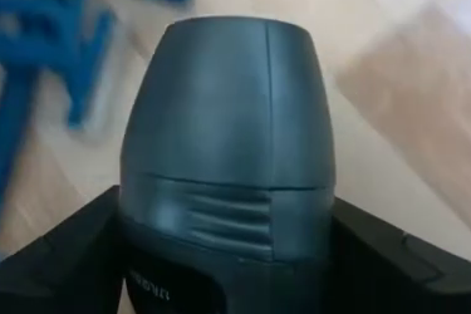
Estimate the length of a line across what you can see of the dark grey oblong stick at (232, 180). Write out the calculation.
Actual size ≈ 4.2 cm
Opposite edges: (121, 180), (334, 180)
Size in the image = 334 - 121 = 213 px
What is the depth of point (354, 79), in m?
0.131
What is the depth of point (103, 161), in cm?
13.2
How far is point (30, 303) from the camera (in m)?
0.048
